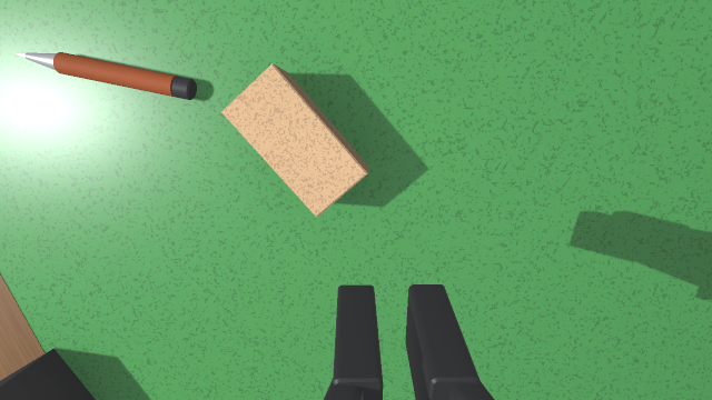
> how far till the fingertips are even with the marker
Report lengths in m. Number only.
0.131
> how far till the fingertips are even with the box at pixel (296, 139)
Report lengths in m. Number only.
0.096
> how far till the fingertips are even with the point at (392, 325)
Report lengths in m. Number only.
0.109
> how far till the fingertips are even with the point at (472, 210)
Report lengths in m. Number only.
0.121
> how far till the fingertips are even with the point at (639, 377)
Report lengths in m. Number only.
0.097
